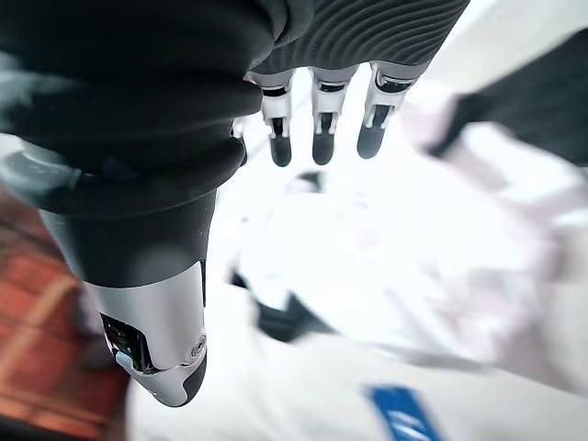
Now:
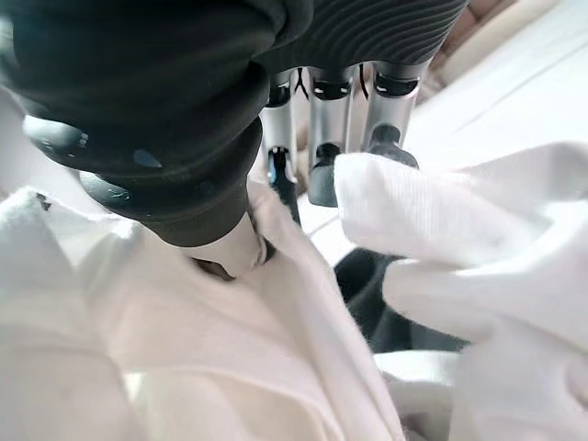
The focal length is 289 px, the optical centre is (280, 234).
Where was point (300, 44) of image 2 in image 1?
on the gripper
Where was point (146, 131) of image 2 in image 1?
on the gripper
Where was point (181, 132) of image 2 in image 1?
on the gripper
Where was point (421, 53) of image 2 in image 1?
on the gripper
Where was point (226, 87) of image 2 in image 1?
on the gripper
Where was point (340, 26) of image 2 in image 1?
on the gripper
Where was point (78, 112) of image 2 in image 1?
on the gripper
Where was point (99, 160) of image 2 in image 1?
on the gripper
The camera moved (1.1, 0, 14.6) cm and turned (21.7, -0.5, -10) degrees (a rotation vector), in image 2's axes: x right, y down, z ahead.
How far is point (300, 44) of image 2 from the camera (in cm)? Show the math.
Match in image 1: it moves with the camera, so can't triangulate
Depth by eye ≈ 8.1 cm
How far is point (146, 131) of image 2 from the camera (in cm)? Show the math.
Match in image 1: it moves with the camera, so can't triangulate
Depth by eye ≈ 6.0 cm
